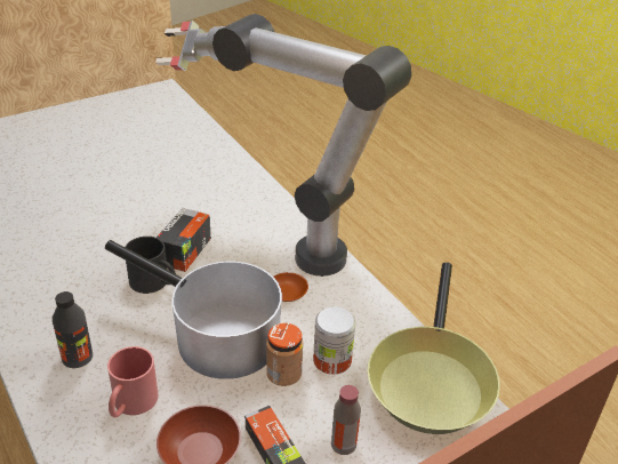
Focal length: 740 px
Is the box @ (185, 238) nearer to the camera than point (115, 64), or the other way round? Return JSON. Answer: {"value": "box @ (185, 238)"}
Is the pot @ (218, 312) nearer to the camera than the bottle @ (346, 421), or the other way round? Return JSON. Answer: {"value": "bottle"}
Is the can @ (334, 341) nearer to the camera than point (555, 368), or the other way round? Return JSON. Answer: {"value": "can @ (334, 341)"}
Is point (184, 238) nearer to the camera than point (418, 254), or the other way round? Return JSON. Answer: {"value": "point (184, 238)"}
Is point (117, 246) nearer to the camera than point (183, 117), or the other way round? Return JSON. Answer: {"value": "point (117, 246)"}
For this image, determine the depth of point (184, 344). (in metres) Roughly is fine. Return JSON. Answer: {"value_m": 1.4}
